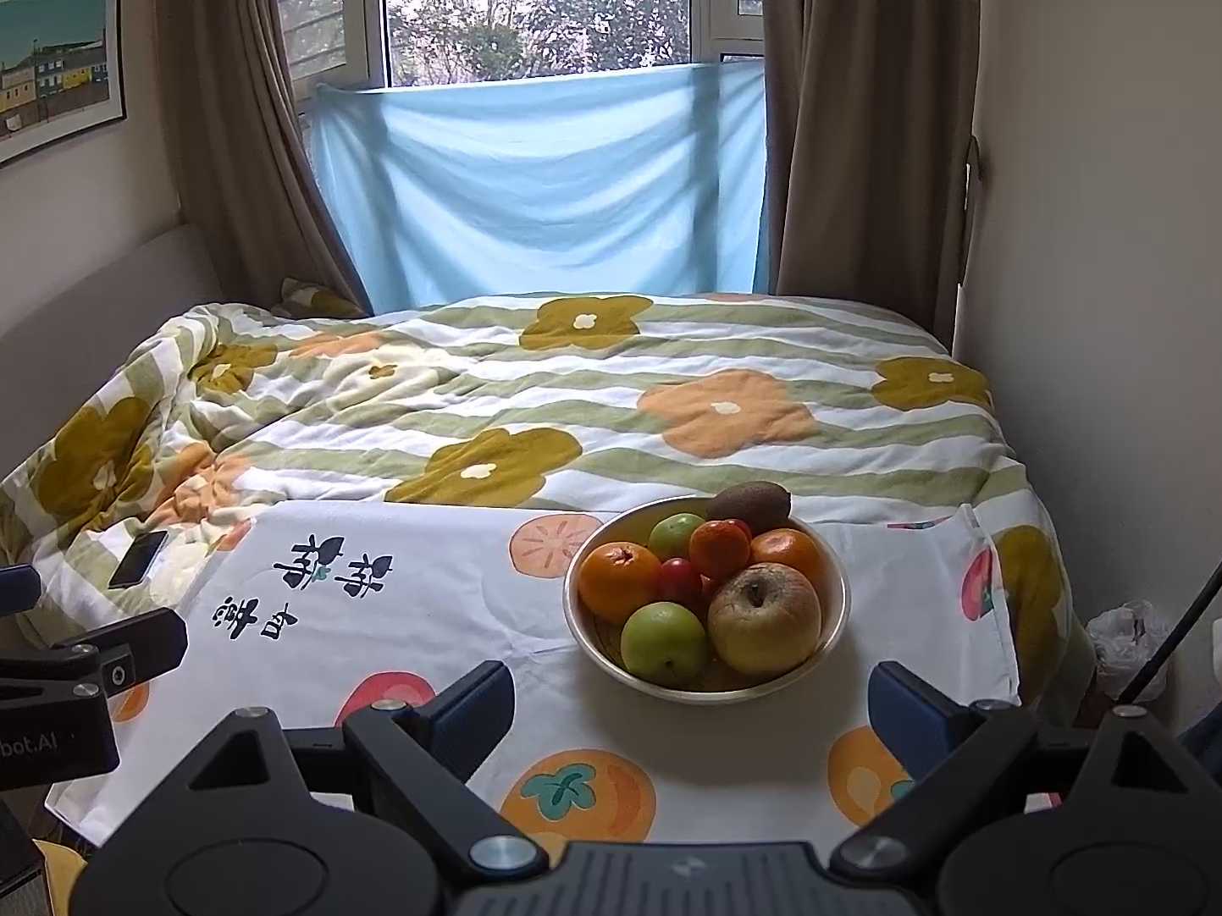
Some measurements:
### What would you say the width of the green apple at (x=663, y=642) is?
Approximately 5.8cm.

### i need the depth for the cream bowl
Approximately 42.5cm.

### Work out how far the white fruit-print cloth at (x=424, y=610) is from the small red fruit at (x=680, y=581).
Approximately 21.0cm.

### Farther one, the white fruit-print cloth or the yellowish apple at (x=765, y=619)?
The white fruit-print cloth.

